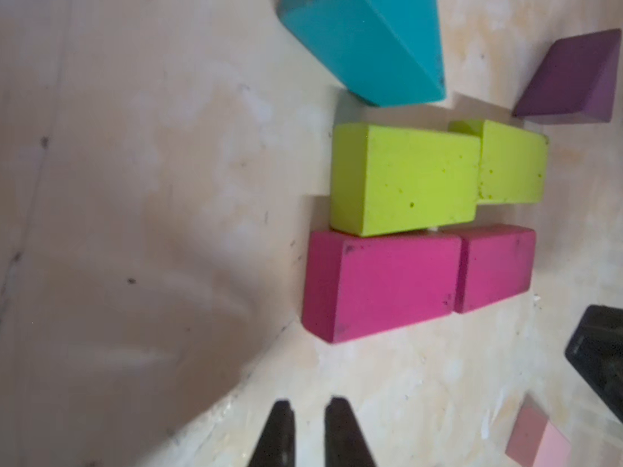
- Compare the depth of pixel (x=290, y=260) and pixel (x=9, y=459). Which is farther? Tell me briefly.
- Pixel (x=290, y=260).
- Which is nearer to the camera, would you say: pixel (x=152, y=92) or pixel (x=450, y=48)? Tell me briefly.
- Pixel (x=152, y=92) sits closer.
- Relative to the camera, is pixel (x=44, y=236) nearer than pixel (x=373, y=210)?
- Yep
- Would you say pixel (x=137, y=414) lies more than 0.05 metres from where the camera is?
- Yep
- I'd like to know the distance between pixel (x=44, y=236) and pixel (x=450, y=48). Answer in m. Tell me briefly.
- About 0.141 metres apart.
